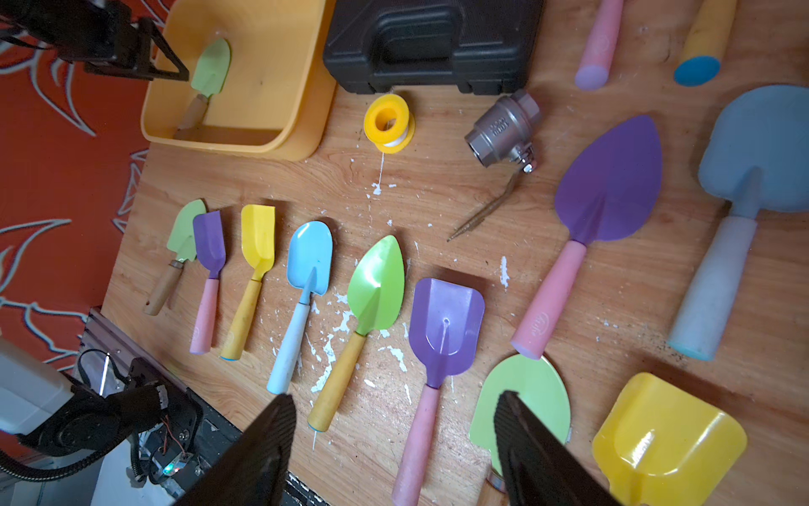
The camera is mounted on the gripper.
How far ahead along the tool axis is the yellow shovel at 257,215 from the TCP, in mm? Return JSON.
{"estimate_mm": 324}
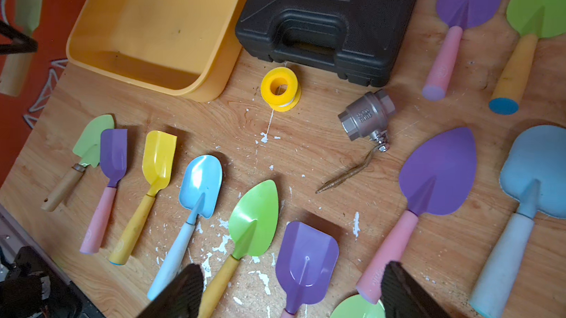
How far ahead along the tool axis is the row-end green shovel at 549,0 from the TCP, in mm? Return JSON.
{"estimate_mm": 271}
